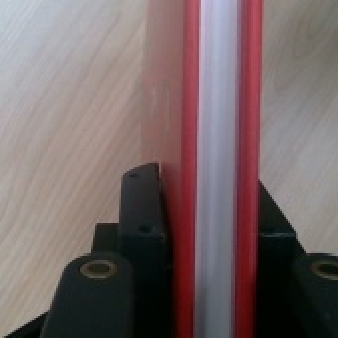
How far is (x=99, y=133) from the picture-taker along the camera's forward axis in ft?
1.02

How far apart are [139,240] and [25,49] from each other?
0.838 feet

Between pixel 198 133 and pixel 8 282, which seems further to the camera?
pixel 8 282

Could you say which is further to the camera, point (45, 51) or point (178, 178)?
point (45, 51)

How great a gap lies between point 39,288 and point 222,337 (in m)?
0.25

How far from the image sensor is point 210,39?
7.1cm

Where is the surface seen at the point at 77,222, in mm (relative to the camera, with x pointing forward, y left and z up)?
(305, 65, -38)

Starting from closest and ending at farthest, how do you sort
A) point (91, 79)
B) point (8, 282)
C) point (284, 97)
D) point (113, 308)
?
point (113, 308), point (8, 282), point (91, 79), point (284, 97)

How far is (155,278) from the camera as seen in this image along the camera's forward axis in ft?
0.27

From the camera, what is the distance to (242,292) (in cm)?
7.2

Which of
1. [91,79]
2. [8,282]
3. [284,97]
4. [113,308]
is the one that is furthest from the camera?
[284,97]

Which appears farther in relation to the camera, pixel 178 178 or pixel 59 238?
pixel 59 238

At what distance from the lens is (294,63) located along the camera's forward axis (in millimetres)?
355

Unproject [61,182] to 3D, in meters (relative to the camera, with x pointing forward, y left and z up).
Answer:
(0.303, 0.076, -0.009)

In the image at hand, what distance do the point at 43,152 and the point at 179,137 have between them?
243mm

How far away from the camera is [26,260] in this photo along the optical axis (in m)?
0.29

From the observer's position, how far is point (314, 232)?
0.36 meters

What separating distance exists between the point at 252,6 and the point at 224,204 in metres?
0.03

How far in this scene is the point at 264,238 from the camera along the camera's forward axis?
81 mm

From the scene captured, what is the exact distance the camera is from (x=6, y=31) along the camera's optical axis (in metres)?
0.30

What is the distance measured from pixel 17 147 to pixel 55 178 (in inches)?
1.30

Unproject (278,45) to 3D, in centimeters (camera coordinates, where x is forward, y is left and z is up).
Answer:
(35.2, -8.5, 9.6)
